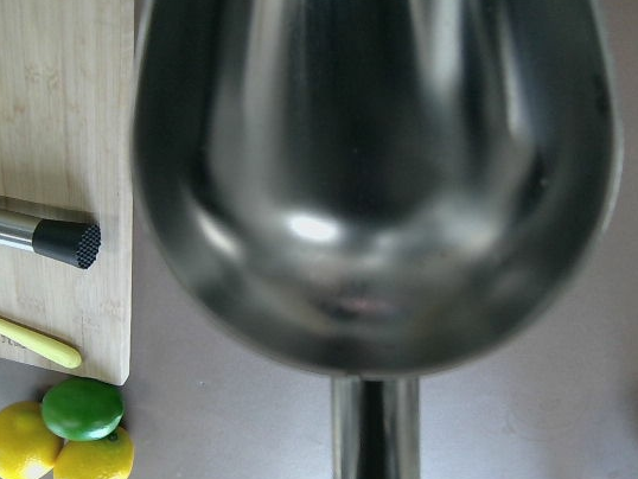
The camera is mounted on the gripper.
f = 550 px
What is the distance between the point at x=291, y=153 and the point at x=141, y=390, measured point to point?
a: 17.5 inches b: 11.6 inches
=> a
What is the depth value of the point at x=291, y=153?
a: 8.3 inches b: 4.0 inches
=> b
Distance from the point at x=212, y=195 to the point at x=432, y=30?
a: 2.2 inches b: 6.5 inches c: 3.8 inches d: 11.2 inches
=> a
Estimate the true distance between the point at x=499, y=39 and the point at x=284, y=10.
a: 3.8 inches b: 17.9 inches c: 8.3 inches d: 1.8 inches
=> d
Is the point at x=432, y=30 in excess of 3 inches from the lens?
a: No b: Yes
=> b
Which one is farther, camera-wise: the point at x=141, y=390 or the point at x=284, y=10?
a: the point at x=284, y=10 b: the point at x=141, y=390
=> b
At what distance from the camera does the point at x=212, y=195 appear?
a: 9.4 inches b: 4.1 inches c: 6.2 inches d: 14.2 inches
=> b
